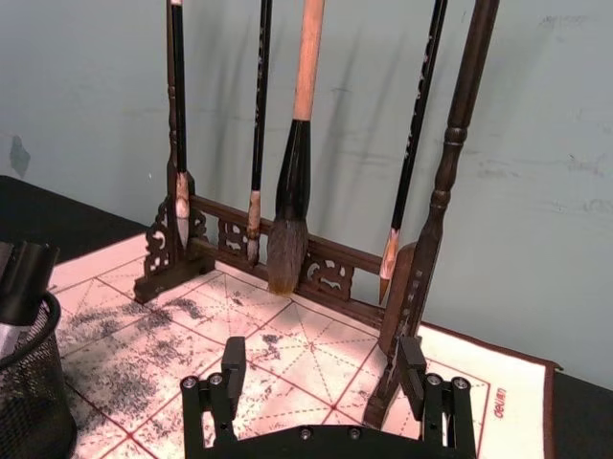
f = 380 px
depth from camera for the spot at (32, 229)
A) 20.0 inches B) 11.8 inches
A
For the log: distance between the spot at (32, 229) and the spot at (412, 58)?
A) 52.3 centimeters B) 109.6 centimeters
A
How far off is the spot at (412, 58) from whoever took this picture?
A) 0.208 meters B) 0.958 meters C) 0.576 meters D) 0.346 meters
D
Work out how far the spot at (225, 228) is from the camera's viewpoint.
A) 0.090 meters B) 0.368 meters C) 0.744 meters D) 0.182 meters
B
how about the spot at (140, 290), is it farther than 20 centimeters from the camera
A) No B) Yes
B
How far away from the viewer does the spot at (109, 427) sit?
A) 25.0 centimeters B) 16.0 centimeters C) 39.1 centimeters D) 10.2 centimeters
A
